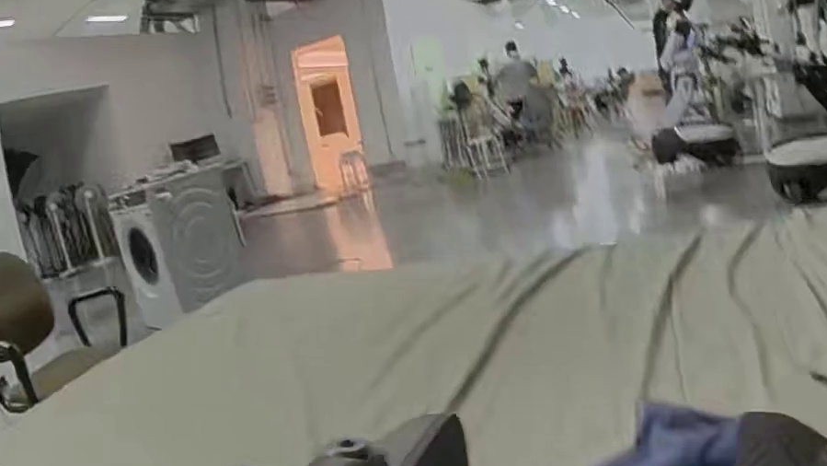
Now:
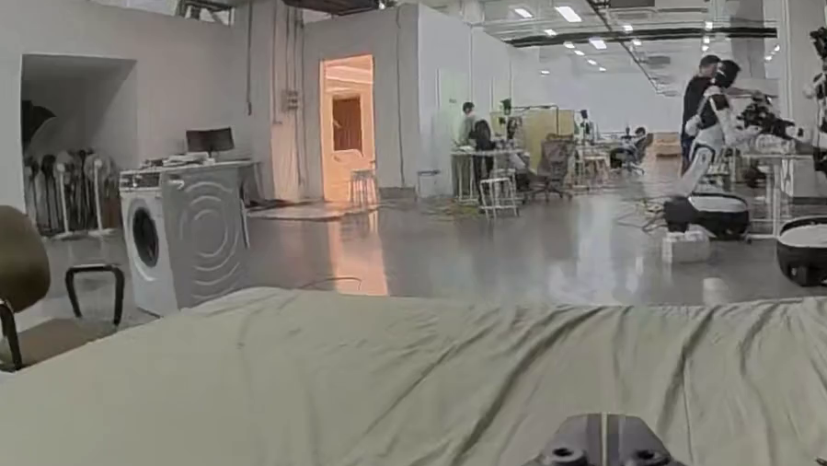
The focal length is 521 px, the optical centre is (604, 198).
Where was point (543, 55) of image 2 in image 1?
[514, 9]
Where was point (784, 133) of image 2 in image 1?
[760, 51]
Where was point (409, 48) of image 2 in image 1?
[378, 23]
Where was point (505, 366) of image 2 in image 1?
[493, 318]
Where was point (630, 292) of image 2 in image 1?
[633, 232]
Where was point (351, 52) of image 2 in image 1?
[321, 36]
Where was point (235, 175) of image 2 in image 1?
[220, 178]
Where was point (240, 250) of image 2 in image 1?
[236, 249]
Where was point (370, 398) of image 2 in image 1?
[362, 369]
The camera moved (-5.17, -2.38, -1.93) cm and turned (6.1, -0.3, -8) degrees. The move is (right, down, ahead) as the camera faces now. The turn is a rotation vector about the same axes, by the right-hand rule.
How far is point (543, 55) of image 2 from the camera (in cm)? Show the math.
Same point in image 1: (514, 9)
Lens distortion: too large to triangulate
Depth by eye ~ 795.2 cm
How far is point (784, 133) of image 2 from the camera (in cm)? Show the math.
Same point in image 1: (760, 51)
Lens distortion: too large to triangulate
Depth by eye ~ 285.9 cm
